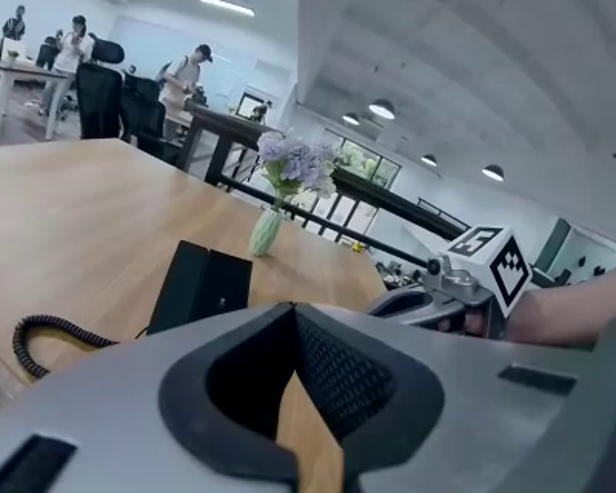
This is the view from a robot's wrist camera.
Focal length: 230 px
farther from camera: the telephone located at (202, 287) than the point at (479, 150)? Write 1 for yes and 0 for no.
0

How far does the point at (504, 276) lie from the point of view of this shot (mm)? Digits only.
196

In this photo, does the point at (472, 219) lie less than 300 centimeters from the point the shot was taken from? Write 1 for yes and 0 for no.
0

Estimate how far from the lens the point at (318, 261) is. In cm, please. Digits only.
71.0

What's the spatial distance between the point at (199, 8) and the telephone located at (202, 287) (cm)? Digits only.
566.4

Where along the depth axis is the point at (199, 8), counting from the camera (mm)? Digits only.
2791

